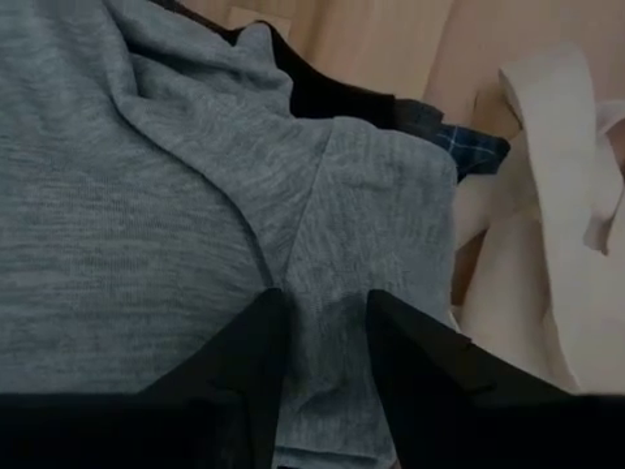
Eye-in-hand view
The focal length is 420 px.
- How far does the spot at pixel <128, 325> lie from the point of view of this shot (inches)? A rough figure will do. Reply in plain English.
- The spot at pixel <128, 325> sits 4 in from the camera.
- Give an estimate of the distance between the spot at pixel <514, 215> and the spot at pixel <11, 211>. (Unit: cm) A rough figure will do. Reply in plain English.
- Straight-line distance, the spot at pixel <514, 215> to the spot at pixel <11, 211>: 22 cm.
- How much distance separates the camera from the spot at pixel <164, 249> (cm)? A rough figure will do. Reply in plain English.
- The spot at pixel <164, 249> appears at a camera distance of 11 cm.
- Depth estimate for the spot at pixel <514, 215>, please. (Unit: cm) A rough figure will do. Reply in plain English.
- The depth of the spot at pixel <514, 215> is 23 cm.
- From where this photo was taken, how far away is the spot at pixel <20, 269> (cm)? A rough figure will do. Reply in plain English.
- From the viewpoint of this photo, the spot at pixel <20, 269> is 10 cm away.
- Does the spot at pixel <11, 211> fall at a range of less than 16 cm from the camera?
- yep
